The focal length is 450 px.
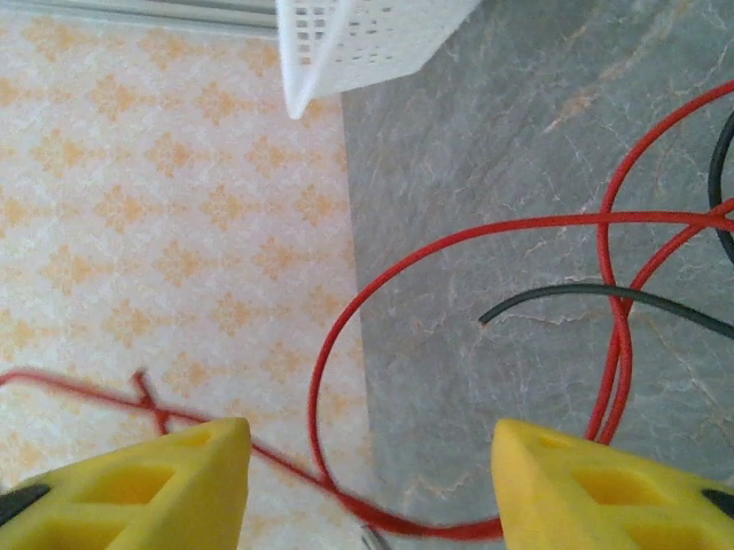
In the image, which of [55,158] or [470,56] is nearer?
[470,56]

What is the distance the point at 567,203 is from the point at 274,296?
0.457 metres

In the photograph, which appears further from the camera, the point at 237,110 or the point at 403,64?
the point at 237,110

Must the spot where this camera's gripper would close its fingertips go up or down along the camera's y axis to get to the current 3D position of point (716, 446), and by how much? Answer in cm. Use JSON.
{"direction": "down", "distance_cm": 3.0}

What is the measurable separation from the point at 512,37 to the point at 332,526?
0.631 m

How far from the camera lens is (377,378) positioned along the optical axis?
522mm

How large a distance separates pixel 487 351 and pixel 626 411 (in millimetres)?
109

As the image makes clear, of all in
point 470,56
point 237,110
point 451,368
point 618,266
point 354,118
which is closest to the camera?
point 618,266

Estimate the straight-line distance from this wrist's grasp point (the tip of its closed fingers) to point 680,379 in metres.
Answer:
0.147

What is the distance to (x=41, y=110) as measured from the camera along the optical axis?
1.749 ft

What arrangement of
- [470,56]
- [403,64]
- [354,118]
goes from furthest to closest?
[354,118]
[403,64]
[470,56]

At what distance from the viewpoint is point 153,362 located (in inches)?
22.07

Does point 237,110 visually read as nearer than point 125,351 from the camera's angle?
No

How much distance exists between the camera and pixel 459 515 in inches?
14.11

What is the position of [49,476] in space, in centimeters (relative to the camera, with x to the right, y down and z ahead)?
(-4.9, 3.1, 6.8)

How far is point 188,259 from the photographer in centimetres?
58.0

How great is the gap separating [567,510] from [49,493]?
0.072 metres

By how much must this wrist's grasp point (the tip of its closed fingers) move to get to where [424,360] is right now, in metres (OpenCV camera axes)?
(0.047, 0.044, 0.305)

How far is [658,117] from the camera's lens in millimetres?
176

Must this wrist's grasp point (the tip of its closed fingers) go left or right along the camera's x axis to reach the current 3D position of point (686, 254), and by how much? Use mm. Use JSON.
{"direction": "right", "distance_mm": 120}

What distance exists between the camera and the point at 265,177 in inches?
24.28

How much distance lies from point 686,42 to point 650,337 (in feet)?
0.375

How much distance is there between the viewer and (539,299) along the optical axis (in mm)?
251

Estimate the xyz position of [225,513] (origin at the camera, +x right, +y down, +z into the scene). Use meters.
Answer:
(-0.026, 0.043, 0.079)

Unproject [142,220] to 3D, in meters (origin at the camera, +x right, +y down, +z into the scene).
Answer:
(-0.290, -0.064, 0.565)

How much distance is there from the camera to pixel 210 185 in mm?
593

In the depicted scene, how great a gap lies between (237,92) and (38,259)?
1.064 feet
